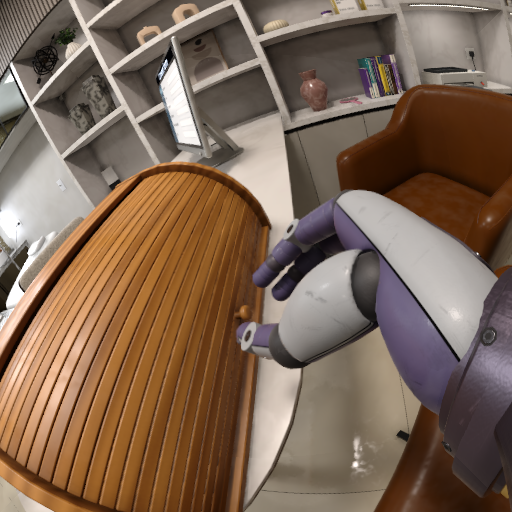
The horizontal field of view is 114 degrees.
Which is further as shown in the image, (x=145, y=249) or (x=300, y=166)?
(x=300, y=166)

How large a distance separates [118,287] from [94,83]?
1690 millimetres

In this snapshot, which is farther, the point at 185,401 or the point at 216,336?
the point at 216,336

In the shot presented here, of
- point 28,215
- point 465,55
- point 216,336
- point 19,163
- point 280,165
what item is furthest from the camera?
point 28,215

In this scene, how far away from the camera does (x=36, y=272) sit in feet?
3.14

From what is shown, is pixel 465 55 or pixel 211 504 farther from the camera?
pixel 465 55

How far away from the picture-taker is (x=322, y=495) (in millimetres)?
564

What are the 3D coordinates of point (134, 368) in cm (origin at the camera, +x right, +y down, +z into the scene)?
(-8.7, 8.0, 15.7)

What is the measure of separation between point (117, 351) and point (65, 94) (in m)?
2.25

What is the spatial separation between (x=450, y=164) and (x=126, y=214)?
43.65 inches

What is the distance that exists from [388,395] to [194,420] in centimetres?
87.5

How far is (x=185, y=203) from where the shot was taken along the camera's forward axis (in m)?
0.31

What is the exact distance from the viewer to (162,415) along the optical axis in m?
0.15

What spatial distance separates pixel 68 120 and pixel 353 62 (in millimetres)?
2068

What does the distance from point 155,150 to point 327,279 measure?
1.58 meters

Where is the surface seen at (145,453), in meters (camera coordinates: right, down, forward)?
(-0.072, 0.129, 0.122)

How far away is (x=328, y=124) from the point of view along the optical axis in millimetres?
1188

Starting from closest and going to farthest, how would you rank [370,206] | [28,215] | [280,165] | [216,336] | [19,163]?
[370,206], [216,336], [280,165], [19,163], [28,215]

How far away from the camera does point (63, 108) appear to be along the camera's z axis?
4.496 feet

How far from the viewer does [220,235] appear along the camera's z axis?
0.31 metres

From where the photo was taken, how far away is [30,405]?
106 millimetres

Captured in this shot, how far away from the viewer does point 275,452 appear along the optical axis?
0.18 meters

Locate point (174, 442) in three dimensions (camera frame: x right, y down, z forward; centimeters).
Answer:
(-5.6, 12.9, 13.9)
